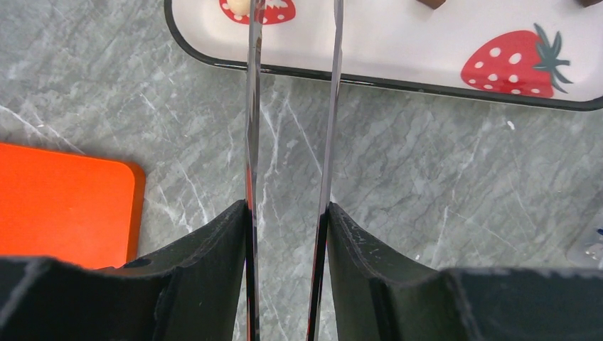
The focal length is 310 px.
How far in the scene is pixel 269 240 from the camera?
9.68 inches

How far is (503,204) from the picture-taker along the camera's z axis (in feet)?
0.807

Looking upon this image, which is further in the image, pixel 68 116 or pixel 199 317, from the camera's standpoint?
pixel 68 116

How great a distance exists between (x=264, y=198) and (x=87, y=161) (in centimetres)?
13.9

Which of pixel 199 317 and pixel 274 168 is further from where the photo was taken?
pixel 274 168

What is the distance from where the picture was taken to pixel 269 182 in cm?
24.4

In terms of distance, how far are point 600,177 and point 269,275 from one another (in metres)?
0.279

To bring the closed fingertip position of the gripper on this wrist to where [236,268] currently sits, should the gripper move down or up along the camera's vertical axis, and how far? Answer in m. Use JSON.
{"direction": "down", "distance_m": 0.021}

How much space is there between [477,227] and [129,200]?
0.273 m

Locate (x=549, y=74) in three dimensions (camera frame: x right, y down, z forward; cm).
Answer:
(19.5, -7.7, 23.7)

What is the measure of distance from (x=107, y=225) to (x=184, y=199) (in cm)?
6.4

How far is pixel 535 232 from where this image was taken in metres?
0.247

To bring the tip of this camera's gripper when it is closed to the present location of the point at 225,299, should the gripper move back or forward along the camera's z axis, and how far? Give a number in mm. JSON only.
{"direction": "back", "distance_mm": 43}

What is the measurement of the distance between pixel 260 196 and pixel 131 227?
101 millimetres

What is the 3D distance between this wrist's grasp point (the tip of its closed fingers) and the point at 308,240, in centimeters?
10.5

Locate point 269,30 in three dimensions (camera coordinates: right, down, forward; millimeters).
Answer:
(-24, -109, 234)

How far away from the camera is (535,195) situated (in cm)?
24.6

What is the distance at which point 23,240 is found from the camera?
0.797 ft

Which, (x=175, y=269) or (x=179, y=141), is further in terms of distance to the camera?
(x=179, y=141)

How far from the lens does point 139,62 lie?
0.238 metres

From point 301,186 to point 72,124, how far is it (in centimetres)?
18.8

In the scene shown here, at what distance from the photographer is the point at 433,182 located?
245mm

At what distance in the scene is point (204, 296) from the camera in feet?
0.271

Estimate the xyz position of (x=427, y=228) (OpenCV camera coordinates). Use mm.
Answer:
(102, 45, 247)

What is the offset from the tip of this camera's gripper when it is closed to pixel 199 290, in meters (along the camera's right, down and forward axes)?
(-0.020, 0.013, -0.071)
